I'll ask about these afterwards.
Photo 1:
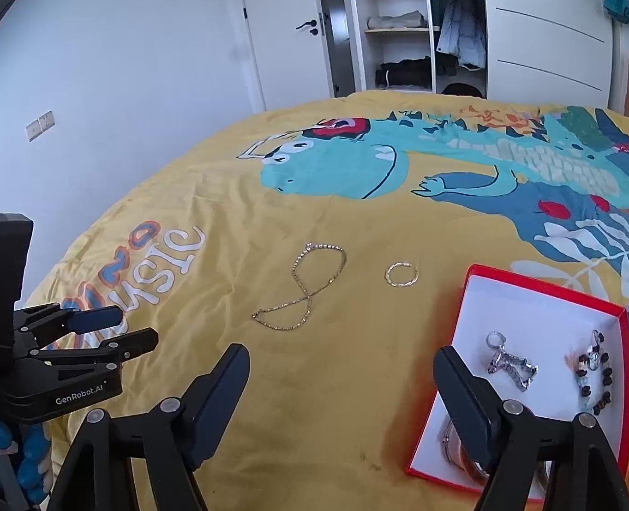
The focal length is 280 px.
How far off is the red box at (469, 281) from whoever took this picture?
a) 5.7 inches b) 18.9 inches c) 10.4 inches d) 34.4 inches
c
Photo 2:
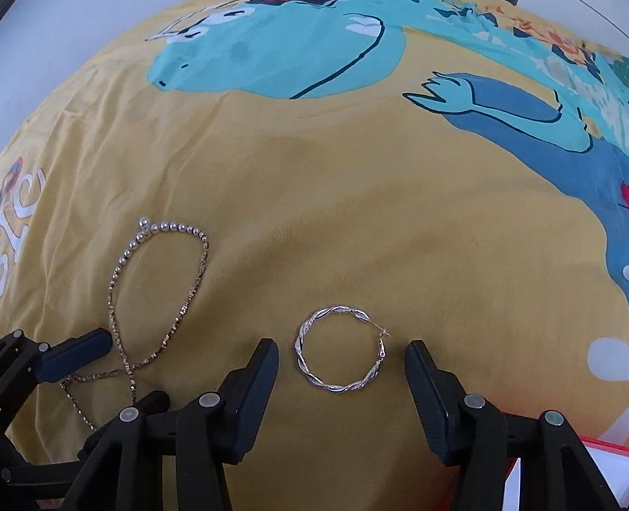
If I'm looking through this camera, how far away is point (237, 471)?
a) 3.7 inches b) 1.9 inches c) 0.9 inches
a
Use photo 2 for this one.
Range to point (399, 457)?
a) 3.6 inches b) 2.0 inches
a
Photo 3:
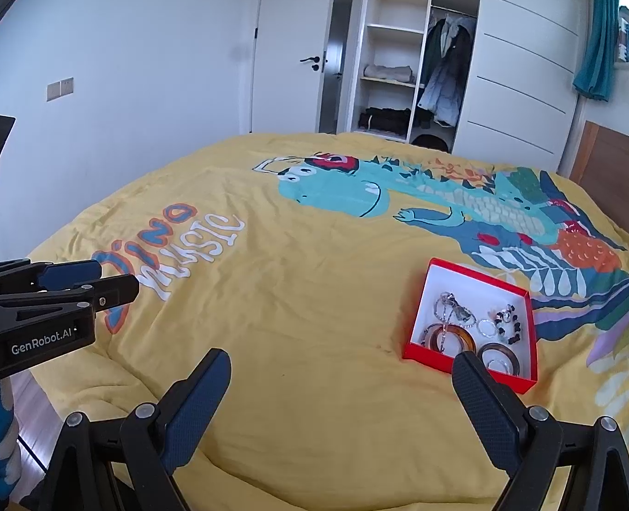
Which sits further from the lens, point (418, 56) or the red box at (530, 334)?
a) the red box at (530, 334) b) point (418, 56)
b
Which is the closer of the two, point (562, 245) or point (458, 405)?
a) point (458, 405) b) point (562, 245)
a
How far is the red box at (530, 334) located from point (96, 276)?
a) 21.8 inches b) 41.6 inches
a
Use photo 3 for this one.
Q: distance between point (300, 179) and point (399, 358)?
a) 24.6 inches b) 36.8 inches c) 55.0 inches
a
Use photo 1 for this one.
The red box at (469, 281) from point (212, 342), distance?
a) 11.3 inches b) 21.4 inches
a
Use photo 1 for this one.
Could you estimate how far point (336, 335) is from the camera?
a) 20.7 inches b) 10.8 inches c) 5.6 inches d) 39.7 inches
b
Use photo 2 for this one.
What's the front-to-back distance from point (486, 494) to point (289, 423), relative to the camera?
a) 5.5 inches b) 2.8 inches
b
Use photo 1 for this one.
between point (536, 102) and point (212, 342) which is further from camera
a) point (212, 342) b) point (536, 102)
b
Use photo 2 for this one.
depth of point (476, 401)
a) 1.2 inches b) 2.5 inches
b
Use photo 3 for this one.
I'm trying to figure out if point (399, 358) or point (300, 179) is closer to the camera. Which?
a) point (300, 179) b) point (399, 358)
b
